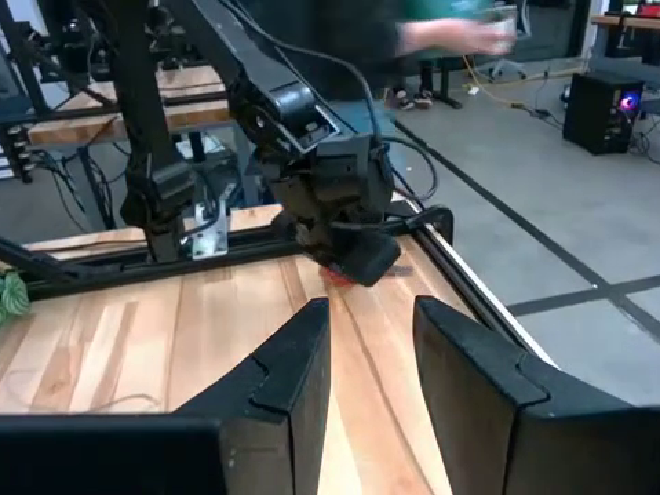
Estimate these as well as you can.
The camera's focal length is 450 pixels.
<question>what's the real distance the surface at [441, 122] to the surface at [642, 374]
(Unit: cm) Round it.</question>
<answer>304</answer>
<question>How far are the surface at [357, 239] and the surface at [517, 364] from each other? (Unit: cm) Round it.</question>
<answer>44</answer>
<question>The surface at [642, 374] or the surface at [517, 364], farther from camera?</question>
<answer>surface at [642, 374]</answer>
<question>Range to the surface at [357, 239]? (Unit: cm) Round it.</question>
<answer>51</answer>
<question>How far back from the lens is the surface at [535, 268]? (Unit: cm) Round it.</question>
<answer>203</answer>
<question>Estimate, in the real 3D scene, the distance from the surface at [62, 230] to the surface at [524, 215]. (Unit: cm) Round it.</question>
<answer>254</answer>
